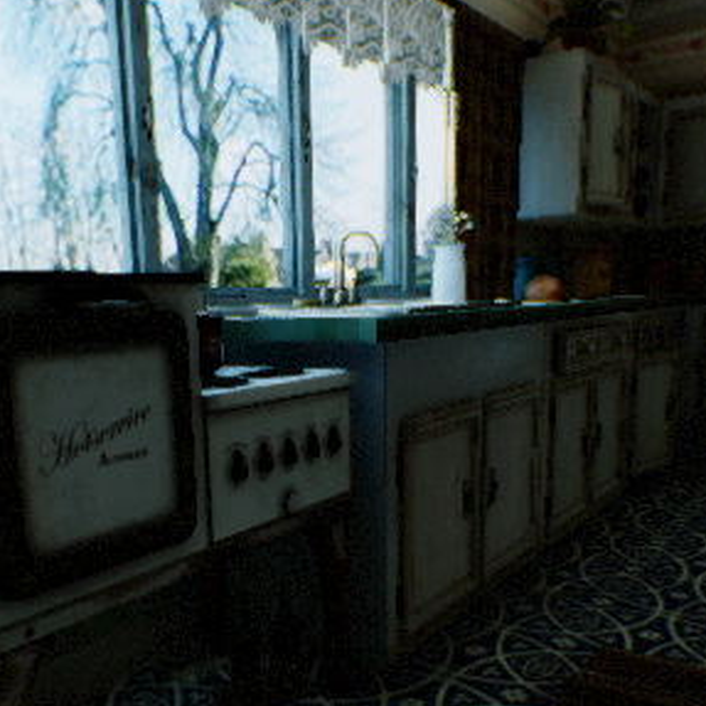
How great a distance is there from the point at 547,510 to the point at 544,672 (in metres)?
1.12

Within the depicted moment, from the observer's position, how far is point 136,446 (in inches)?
59.8

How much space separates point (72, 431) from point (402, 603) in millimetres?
1361

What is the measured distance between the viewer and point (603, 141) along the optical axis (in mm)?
4762

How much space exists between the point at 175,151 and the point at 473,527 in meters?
73.5

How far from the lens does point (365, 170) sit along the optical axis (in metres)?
75.7

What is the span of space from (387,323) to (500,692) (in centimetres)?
115

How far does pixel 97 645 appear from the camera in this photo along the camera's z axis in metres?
2.26

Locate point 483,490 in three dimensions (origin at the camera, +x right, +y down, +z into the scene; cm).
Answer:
(46, 52, 288)

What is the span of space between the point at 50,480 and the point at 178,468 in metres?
0.32

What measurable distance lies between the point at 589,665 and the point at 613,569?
1.03 metres

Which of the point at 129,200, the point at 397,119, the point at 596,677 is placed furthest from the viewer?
the point at 397,119

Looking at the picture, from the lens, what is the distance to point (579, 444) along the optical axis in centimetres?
385

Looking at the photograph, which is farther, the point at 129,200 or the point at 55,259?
the point at 55,259

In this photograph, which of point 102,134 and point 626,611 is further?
point 102,134

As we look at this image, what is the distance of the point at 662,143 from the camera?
5.93 metres

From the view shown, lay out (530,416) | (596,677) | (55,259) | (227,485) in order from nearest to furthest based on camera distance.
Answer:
(227,485) < (596,677) < (530,416) < (55,259)

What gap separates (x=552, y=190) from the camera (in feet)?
15.2

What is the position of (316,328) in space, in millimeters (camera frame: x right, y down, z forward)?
(-117, -55, 2302)

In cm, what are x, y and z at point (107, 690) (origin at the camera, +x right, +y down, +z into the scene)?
(-77, 105, 227)

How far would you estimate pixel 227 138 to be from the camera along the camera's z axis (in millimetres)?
73248

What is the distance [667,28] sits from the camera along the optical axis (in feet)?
20.6

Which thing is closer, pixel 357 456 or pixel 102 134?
pixel 357 456
